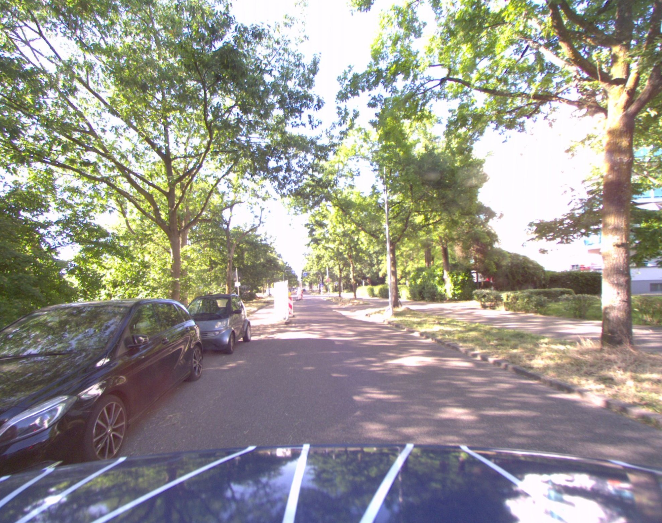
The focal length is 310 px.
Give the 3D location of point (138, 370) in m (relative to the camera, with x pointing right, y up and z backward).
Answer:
(-2.21, -1.25, -3.25)

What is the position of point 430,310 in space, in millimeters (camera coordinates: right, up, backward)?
(5969, -3012, -18915)

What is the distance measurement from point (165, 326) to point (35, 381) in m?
2.06

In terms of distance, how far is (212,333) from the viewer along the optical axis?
7.08 metres

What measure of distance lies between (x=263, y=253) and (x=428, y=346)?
27760mm

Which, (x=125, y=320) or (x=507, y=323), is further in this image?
(x=507, y=323)

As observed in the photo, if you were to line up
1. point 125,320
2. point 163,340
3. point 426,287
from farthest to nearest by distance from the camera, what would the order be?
1. point 426,287
2. point 163,340
3. point 125,320

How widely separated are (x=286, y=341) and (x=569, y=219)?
12605 millimetres

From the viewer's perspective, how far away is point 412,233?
18585 mm

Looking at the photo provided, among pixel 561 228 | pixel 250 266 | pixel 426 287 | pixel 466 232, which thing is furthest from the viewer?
pixel 250 266

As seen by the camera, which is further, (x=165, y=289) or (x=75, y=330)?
(x=165, y=289)

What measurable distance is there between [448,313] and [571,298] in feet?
17.6

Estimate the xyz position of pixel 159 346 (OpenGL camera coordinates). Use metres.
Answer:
(-2.40, -1.19, -3.99)

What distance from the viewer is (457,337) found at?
30.6 ft

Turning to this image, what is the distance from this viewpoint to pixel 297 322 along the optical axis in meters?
15.1

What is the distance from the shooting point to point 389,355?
24.9 feet

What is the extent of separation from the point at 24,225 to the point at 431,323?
13480 mm

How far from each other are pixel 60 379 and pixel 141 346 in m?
1.12

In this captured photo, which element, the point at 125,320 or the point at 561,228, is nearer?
the point at 125,320

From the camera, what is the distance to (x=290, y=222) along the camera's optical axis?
18.3 metres

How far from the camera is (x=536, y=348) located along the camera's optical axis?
24.0 ft

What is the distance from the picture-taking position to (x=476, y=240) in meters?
22.5

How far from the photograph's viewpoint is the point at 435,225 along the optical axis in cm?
1866
